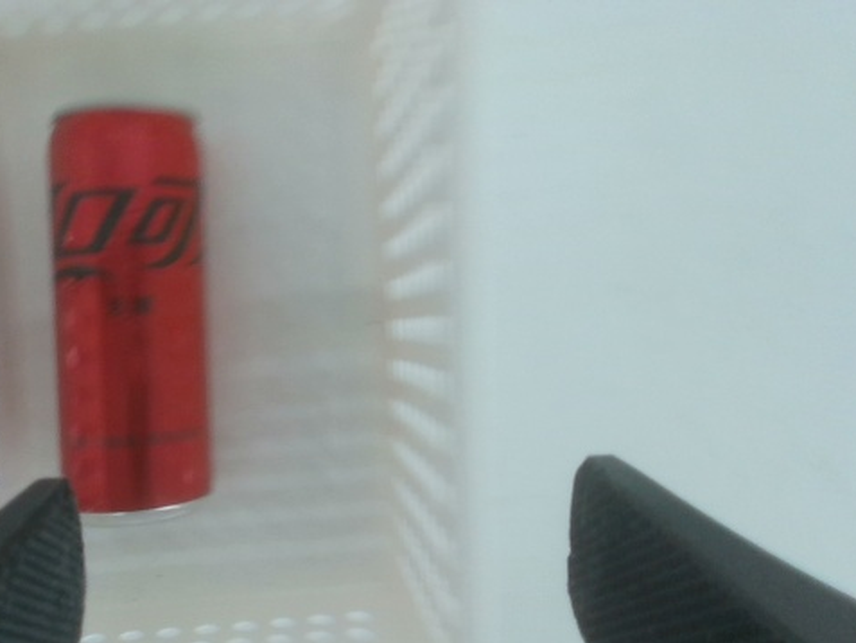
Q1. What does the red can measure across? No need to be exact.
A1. approx. 5 cm

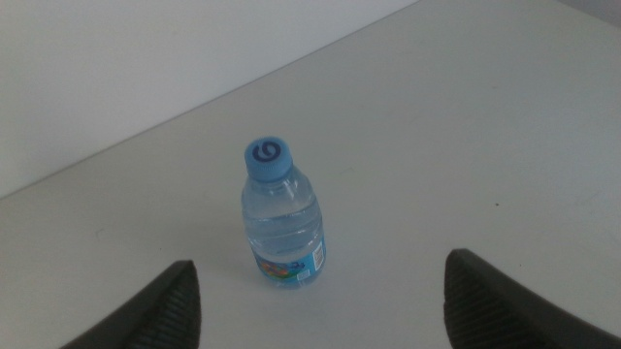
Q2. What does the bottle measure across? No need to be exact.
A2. approx. 6 cm

